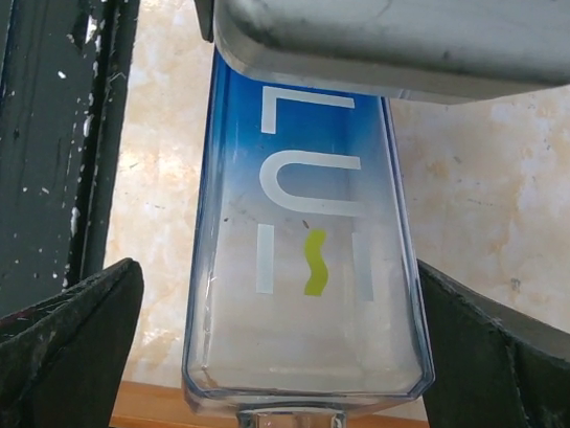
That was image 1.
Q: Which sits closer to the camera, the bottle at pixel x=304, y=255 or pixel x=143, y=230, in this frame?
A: The bottle at pixel x=304, y=255.
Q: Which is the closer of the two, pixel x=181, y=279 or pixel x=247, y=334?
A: Pixel x=247, y=334.
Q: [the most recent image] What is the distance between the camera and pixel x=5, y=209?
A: 0.297 meters.
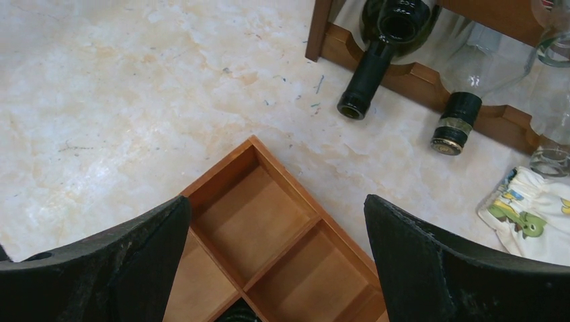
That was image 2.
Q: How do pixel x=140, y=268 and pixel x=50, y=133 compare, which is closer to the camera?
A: Pixel x=140, y=268.
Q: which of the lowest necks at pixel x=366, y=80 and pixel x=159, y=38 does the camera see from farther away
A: Pixel x=159, y=38.
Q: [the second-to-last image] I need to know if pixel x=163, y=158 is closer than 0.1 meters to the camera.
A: No.
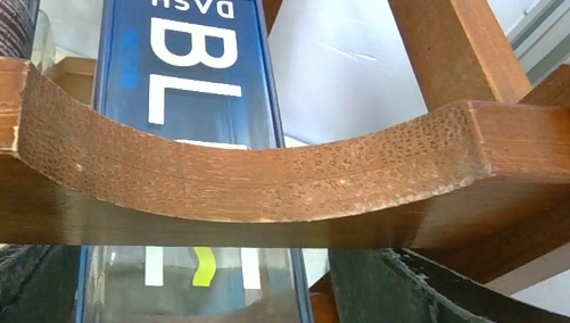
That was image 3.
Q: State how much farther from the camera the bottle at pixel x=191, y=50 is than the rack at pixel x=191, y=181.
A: 0.080 meters.
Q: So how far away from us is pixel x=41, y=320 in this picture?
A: 0.105 meters.
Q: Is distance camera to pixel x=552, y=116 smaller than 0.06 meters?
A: No.
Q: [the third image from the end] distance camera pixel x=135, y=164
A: 0.297 meters.
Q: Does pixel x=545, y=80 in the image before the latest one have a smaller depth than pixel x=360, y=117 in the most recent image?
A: Yes.
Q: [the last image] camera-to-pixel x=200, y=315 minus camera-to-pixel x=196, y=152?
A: 0.022 meters.
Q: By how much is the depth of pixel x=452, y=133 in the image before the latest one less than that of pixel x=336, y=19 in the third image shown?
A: 0.069 meters.
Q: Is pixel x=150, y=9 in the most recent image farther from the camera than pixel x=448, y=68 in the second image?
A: No.
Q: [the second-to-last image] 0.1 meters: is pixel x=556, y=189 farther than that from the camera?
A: Yes.
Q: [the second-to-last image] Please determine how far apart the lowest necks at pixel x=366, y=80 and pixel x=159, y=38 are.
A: 0.232 meters.
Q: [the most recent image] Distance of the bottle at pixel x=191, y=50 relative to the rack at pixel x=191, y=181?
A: 0.092 meters.
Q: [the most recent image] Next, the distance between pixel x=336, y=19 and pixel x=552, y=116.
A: 0.258 meters.
